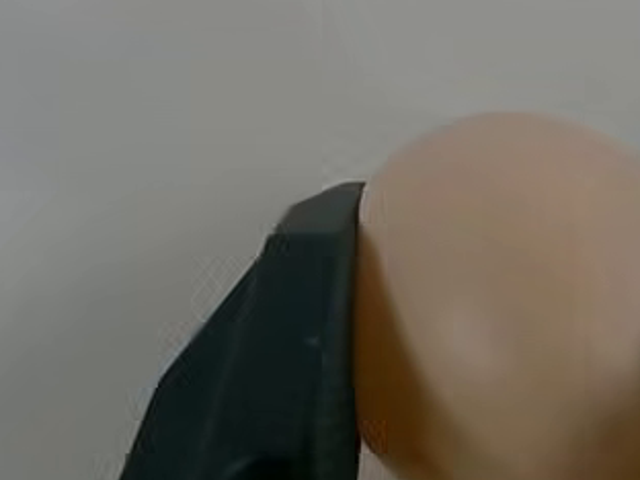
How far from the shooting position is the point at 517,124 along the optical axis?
0.086m

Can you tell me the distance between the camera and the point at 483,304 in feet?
0.237

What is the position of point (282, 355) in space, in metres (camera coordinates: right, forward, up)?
(-0.003, 0.065, -0.009)

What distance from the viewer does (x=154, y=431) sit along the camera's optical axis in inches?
2.64

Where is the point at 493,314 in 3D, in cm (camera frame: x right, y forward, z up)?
(1.5, 7.2, -0.7)

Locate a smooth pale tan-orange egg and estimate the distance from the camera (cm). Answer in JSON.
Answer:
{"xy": [530, 310], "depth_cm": 7.1}

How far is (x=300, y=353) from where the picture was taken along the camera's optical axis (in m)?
0.065

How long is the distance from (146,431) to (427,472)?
1.02 inches

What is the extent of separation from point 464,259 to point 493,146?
0.015 metres

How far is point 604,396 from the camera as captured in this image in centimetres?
7.0

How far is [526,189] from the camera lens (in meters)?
0.077

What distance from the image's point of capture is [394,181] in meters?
0.085

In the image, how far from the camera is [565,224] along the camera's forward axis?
0.074 m

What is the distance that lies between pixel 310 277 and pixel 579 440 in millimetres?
27
